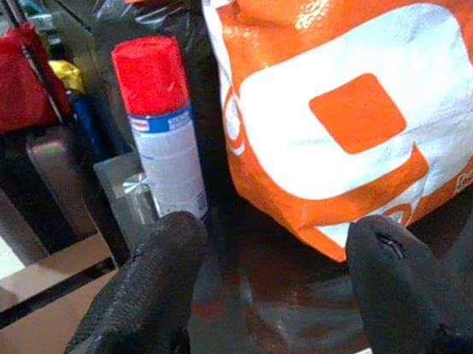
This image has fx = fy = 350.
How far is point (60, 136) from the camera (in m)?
0.75
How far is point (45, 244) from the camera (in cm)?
87.2
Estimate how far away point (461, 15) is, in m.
0.22
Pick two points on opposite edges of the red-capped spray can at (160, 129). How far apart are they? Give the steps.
Real size ≈ 5.7 cm
Edge pixels: (133, 136), (192, 122)
Size in the image = √((192 - 133)² + (136 - 122)²) = 61 px
